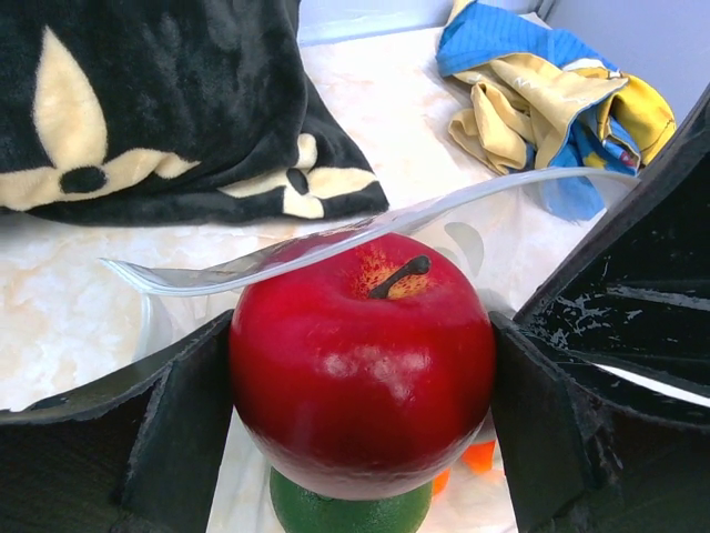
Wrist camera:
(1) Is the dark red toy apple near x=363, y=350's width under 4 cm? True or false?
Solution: False
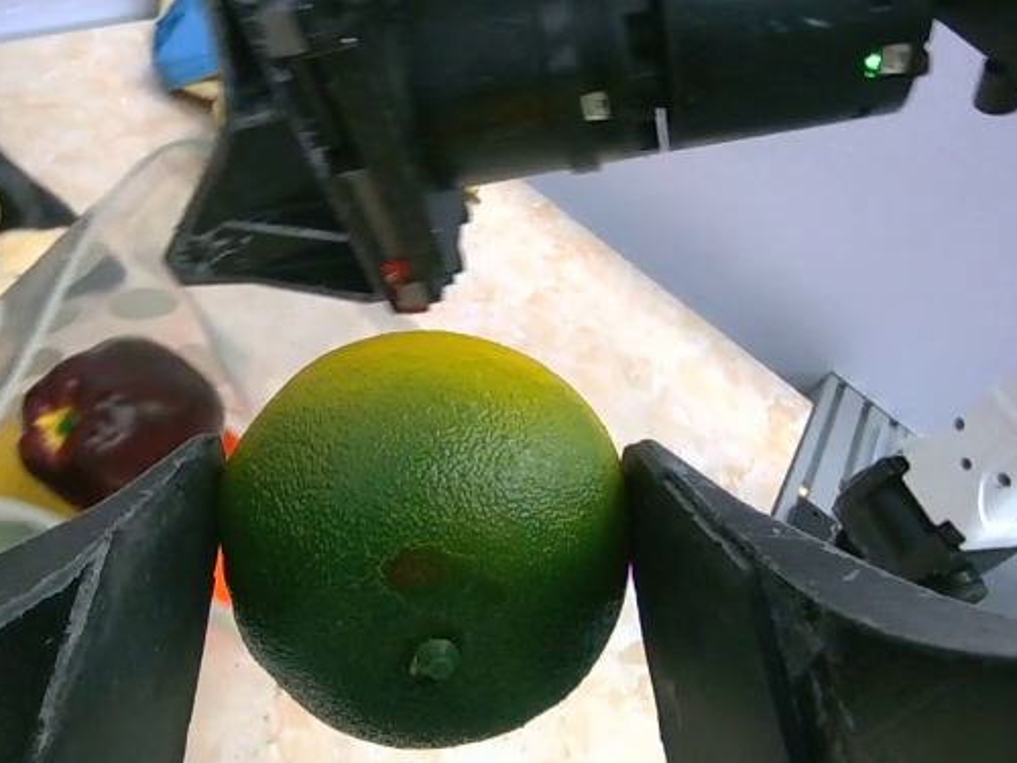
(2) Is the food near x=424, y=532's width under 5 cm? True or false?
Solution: False
